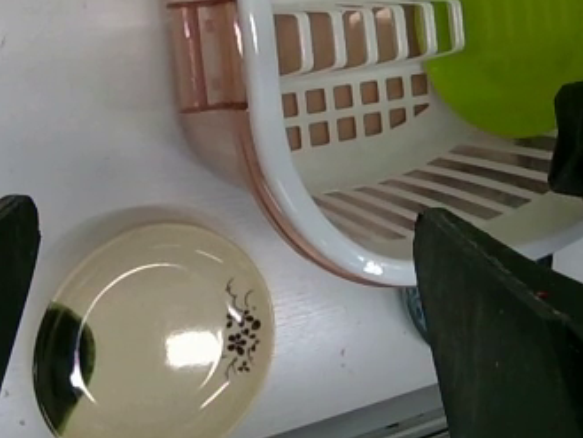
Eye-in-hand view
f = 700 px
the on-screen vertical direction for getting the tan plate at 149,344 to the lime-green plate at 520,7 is up
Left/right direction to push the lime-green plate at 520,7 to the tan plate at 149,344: left.
